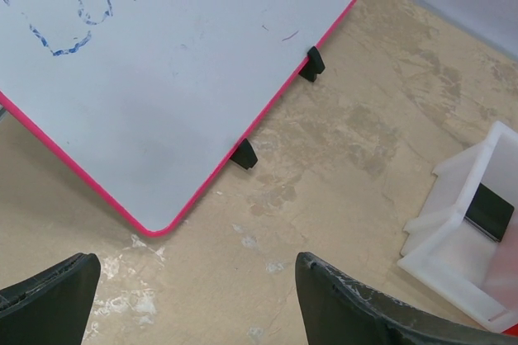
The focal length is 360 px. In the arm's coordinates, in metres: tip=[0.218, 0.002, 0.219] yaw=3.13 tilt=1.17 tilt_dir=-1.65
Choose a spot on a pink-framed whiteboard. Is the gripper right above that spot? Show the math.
Pink-framed whiteboard: pixel (141, 82)
Spot straight below the gripper: (171, 296)
Offset right in the picture ≈ -0.036 m
Offset up in the picture ≈ 0.160 m
Picture right, in the arm's axes = (cos(yaw), sin(yaw)) = (cos(3.13), sin(3.13)) = (-1.000, 0.012)
Picture up, in the arm's axes = (-sin(yaw), cos(yaw)) = (-0.012, -1.000)
Move = offset right × picture right + offset up × picture up = -0.036 × (-1.000, 0.012) + 0.160 × (-0.012, -1.000) = (0.034, -0.160) m
Goal = tip + move = (0.218, 0.002) + (0.034, -0.160) = (0.252, -0.158) m
Distance to move = √(0.034² + (-0.160)²) = 0.164 m
Lined up (within 0.02 m)? 0.164 ≥ 0.02, so no
